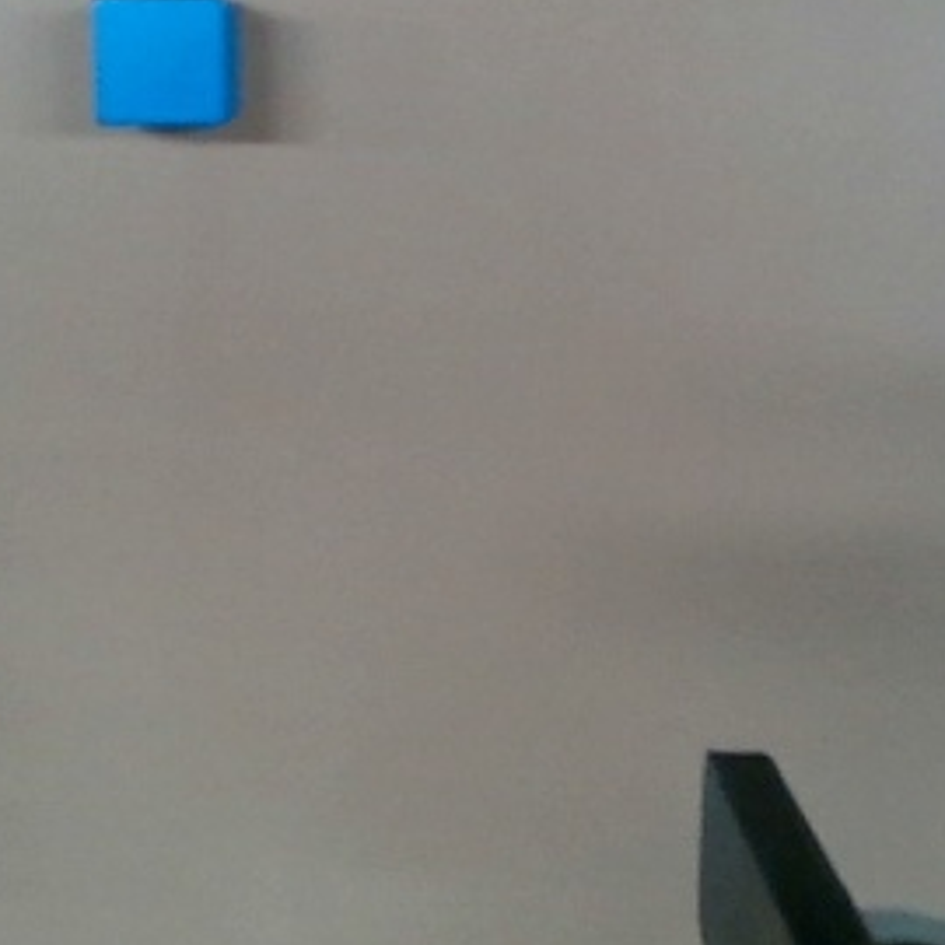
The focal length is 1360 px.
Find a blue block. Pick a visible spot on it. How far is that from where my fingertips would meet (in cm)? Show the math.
Where the fingertips would meet: at (318, 785), depth ~ 16.4 cm
Blue block: at (169, 50), depth ~ 50.6 cm
Forward = object depth - fingertip depth = 50.6 - 16.4 = 34.2 cm
Right of the fingertips ~ -7.8 cm
Down from the fingertips ~ -15.0 cm
Distance = sqrt(forward**2 + right**2 + down**2) = sqrt(34.2**2 + (-7.8)**2 + (-15.0)**2) = 38.2 cm
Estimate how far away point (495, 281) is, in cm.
57.4
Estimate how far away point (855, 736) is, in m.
0.61
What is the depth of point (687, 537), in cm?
59.3
